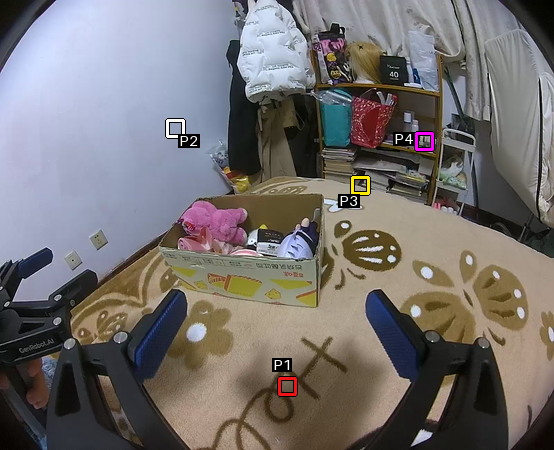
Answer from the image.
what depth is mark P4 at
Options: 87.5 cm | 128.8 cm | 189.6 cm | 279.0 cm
87.5 cm

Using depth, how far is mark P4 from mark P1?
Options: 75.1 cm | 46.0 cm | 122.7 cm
122.7 cm

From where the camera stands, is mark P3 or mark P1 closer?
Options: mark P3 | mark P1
mark P1

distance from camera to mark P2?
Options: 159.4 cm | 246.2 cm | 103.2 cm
103.2 cm

